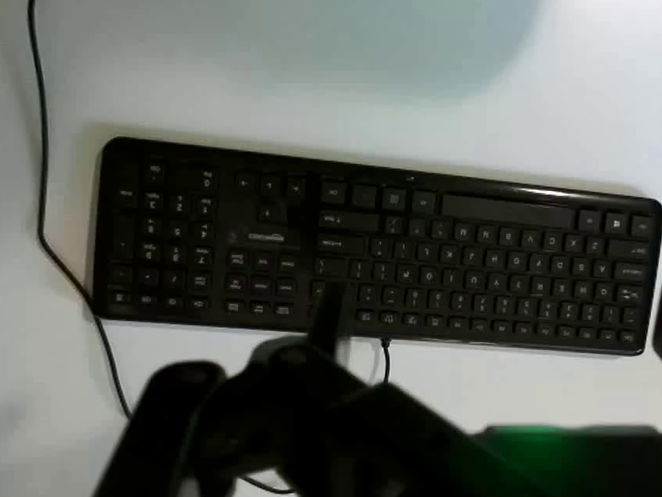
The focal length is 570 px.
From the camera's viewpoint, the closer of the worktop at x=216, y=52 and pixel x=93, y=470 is the worktop at x=216, y=52.
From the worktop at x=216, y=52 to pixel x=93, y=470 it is 14.1 inches.
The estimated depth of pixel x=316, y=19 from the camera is 17.0 inches.
